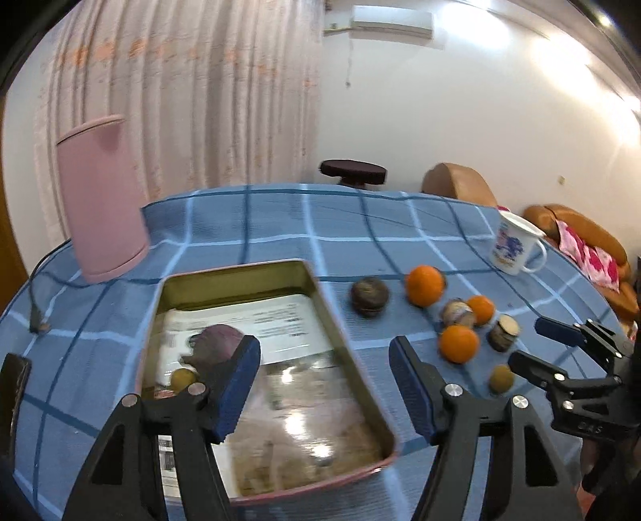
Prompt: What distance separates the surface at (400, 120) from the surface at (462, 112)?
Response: 0.667 m

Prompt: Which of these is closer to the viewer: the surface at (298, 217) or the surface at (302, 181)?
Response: The surface at (298, 217)

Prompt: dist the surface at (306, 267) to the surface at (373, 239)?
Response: 0.198 m

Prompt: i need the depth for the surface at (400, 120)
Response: 2.053 m

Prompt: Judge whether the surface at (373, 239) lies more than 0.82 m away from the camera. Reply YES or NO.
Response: NO

